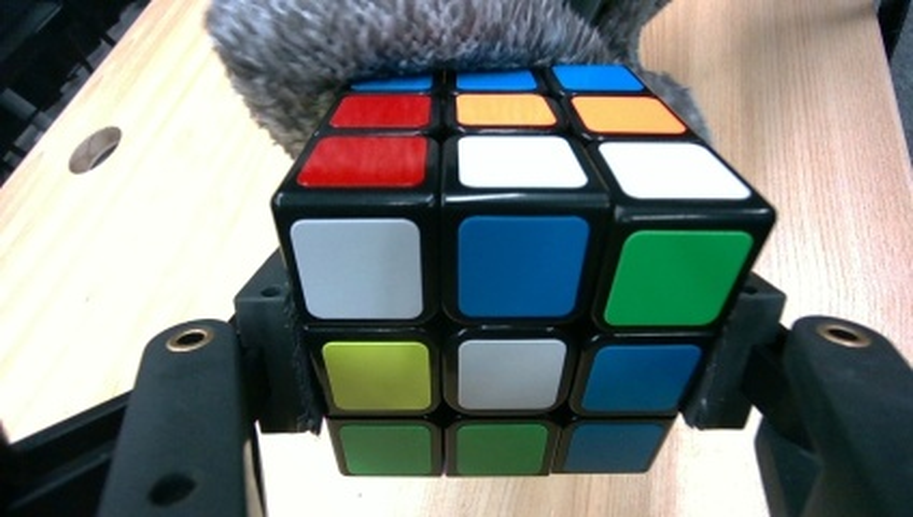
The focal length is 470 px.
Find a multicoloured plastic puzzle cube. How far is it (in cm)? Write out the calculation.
Location: (517, 281)
Edge pixels: (291, 278), (749, 264)
Size in pixels = √((749 − 291)² + (278 − 264)²) = 458 px
Physical size ≈ 6.5 cm
Depth = focal length × physical size ÷ size in pixels = 470 × 6.5 ÷ 458 = 6.7 cm
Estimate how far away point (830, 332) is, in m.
0.07
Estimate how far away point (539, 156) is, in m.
0.07
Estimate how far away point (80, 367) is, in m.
0.26
